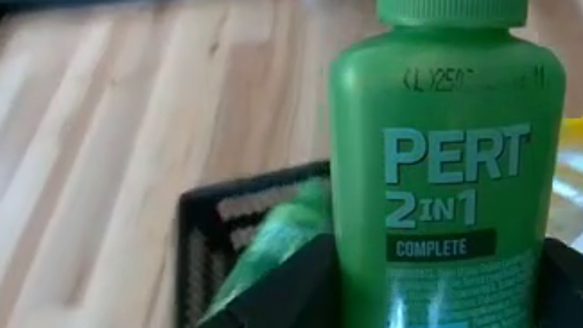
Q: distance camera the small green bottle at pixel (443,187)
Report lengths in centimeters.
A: 8.0
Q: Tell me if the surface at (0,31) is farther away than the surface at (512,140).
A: yes
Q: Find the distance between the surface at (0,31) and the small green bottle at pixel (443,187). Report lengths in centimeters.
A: 62.6
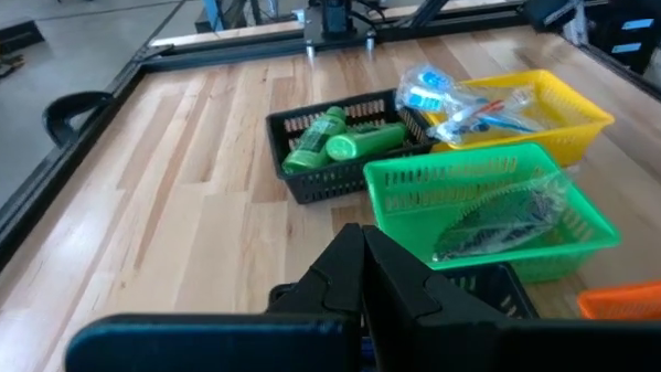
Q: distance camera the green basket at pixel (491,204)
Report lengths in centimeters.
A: 28.3
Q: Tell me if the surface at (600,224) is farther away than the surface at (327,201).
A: no
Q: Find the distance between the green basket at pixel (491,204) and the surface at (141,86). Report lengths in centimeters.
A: 60.2
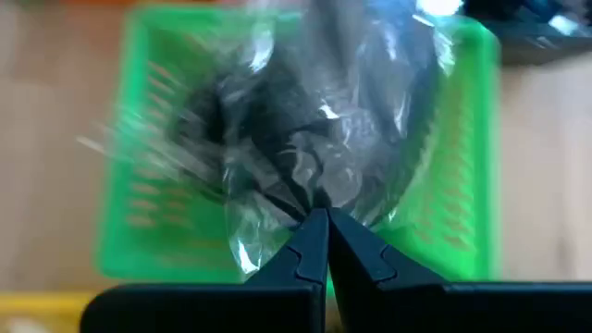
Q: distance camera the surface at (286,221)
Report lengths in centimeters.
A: 11.4
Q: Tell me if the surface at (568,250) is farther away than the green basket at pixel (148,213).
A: yes
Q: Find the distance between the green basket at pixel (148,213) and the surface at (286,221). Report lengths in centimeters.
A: 6.5
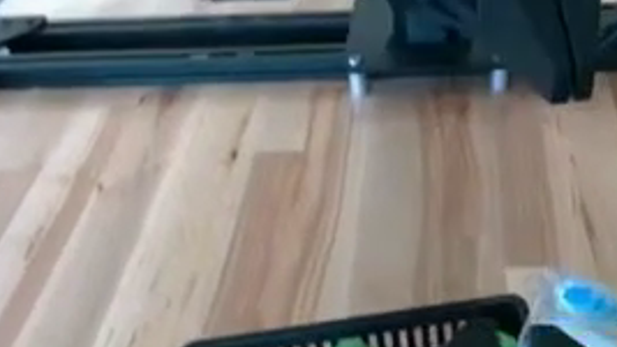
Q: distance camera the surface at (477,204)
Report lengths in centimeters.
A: 46.2
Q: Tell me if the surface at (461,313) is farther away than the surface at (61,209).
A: no
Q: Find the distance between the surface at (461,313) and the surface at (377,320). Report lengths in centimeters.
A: 3.8
